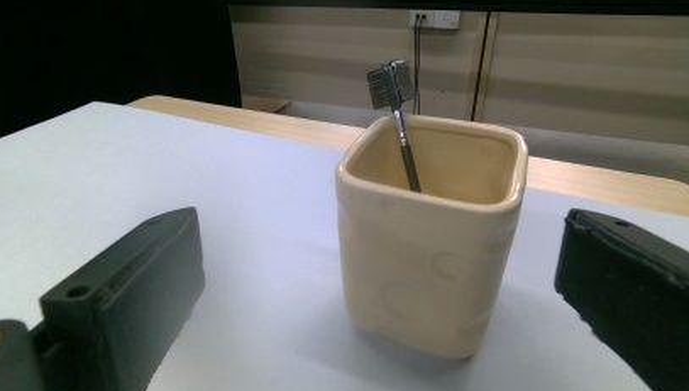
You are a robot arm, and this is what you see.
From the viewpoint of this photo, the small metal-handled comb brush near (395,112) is 21.2 cm away.
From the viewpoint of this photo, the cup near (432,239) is 15.6 cm away.
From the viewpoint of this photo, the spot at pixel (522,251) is 27.3 cm away.
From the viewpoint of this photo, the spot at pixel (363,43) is 144.0 cm away.
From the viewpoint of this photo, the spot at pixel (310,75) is 160.6 cm away.
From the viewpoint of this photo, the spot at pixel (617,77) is 119.8 cm away.
